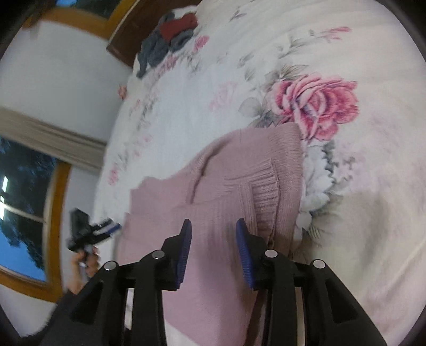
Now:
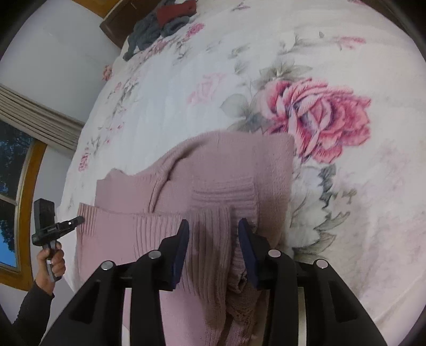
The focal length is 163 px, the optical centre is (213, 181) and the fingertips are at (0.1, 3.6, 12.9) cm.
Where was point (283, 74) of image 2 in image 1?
[284, 75]
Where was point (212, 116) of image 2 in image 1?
[232, 118]
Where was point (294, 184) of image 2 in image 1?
[304, 161]
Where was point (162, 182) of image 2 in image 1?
[197, 178]
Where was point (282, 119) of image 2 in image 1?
[288, 113]
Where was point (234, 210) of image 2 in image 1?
[259, 187]
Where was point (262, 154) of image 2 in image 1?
[276, 141]
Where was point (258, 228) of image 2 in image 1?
[280, 199]
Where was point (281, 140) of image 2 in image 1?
[288, 128]
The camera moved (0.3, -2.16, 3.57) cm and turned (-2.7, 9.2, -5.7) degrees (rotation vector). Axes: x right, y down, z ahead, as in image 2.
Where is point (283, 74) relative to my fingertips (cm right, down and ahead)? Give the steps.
Same point in image 1: (284, 75)
Lens distortion: too large to triangulate
Estimated depth ≈ 15.2 cm
Right of the camera ≈ 8.3 cm
Down from the camera ≈ -12.8 cm
Offset = (right, down, depth) − fingertips = (8.3, -12.8, 15.2) − (0.1, 3.6, 12.9) = (8.2, -16.4, 2.3) cm
If I closed now, would that point be between the fingertips? no
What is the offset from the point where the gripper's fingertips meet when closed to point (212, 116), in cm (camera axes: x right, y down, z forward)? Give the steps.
Same point in image 1: (232, 118)
Lens distortion: small
Without the rotation = (232, 118) rotated by (2.7, -9.2, 5.7) degrees = (212, 111)
Disparity in y = 111 − 116 = -5 px, too small to triangulate
Estimated depth ≈ 20.4 cm
Right of the camera ≈ -0.2 cm
Down from the camera ≈ -8.6 cm
Offset = (right, down, depth) − fingertips = (-0.2, -8.6, 20.4) − (0.1, 3.6, 12.9) = (-0.3, -12.2, 7.5) cm
If I closed now, would that point be between the fingertips? no
